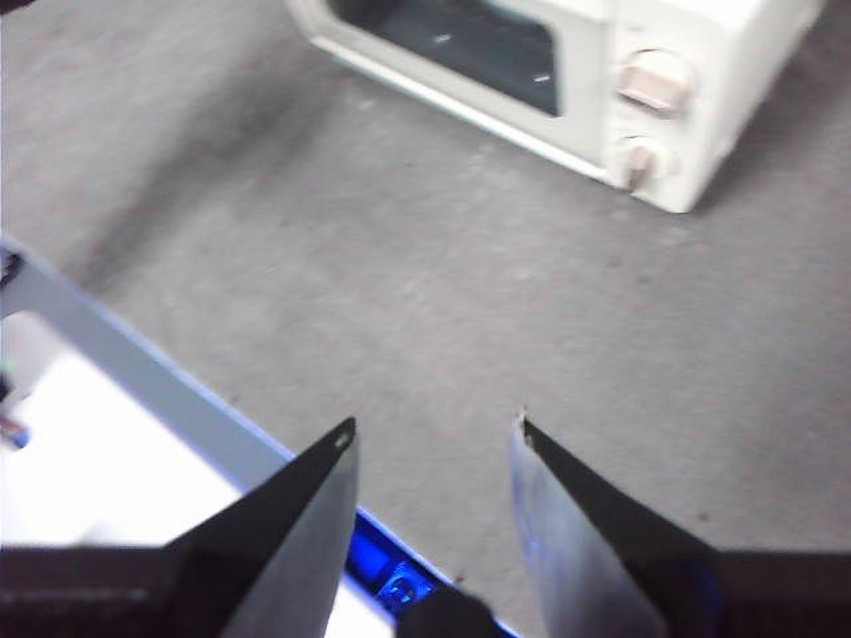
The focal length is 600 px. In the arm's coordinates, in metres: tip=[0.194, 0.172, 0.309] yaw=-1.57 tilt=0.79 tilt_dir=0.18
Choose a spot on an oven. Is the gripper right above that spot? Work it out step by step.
Oven: pixel (600, 79)
Going straight down, the gripper lands at: (506, 527)
Gap right in the image ≈ 0.071 m
Gap up in the image ≈ 0.244 m
Image right, in the arm's axes = (cos(yaw), sin(yaw)) = (cos(-1.57), sin(-1.57)) = (0.001, -1.000)
Image up, in the arm's axes = (-sin(yaw), cos(yaw)) = (1.000, 0.001)
Move = gap right · image right + gap up · image up = 0.071 · (0.001, -1.000) + 0.244 · (1.000, 0.001) = (0.244, -0.071) m
Target = tip + move = (0.194, 0.172) + (0.244, -0.071) = (0.438, 0.101) m
Length of the move = √(0.244² + (-0.071)²) = 0.254 m
Lined up (within 0.02 m)? 0.254 ≥ 0.02, so no
